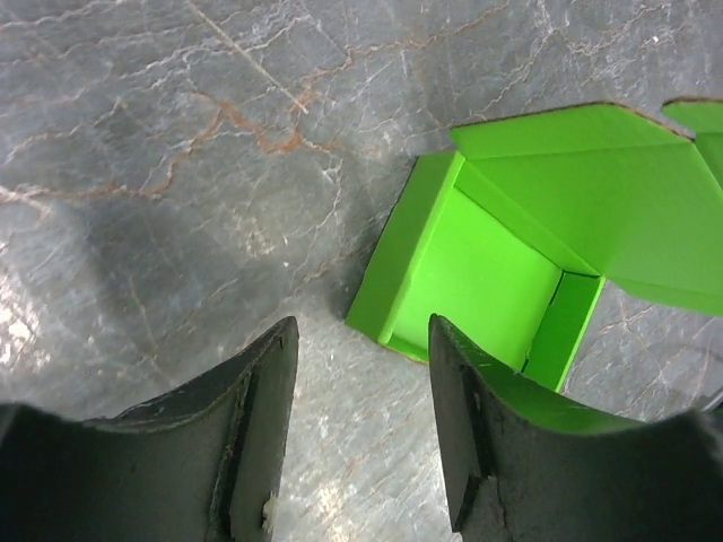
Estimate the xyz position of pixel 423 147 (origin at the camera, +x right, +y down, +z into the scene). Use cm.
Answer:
(2.4, -5.4, 19.3)

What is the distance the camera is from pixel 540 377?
246 mm

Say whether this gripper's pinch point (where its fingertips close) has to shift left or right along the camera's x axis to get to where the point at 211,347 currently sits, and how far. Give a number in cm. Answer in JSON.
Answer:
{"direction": "left", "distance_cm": 5.4}

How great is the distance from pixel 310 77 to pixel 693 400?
16.71 inches

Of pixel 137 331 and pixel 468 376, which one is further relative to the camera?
pixel 137 331

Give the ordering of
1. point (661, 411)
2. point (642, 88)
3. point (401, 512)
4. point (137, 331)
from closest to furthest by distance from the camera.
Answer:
point (137, 331)
point (401, 512)
point (642, 88)
point (661, 411)

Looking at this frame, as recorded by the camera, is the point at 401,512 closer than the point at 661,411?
Yes

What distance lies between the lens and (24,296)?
0.422ft

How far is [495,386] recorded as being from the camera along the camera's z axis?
0.09m

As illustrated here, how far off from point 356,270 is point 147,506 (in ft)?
0.45

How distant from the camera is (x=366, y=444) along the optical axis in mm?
204

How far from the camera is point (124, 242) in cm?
14.0

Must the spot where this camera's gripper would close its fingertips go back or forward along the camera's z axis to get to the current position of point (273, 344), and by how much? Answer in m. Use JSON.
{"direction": "back", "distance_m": 0.032}

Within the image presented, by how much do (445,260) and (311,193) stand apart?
0.07 m

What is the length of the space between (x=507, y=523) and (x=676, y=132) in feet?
0.33

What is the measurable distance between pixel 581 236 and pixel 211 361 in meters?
0.16

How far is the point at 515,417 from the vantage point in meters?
0.07

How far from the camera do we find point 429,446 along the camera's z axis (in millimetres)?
226

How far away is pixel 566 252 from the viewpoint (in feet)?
0.73

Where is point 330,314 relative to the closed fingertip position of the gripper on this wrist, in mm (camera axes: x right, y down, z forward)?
(-13, -2, 34)

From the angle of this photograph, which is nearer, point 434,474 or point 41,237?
point 41,237

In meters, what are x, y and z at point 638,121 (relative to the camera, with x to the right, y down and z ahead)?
(0.068, -0.038, 0.111)

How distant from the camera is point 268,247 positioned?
16.4 cm

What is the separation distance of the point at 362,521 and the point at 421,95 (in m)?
0.20

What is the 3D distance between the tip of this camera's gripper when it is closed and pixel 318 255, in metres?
0.04

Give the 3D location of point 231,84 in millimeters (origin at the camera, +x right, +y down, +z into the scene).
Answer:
(-46, -63, 148)

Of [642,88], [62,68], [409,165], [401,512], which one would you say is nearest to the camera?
[62,68]
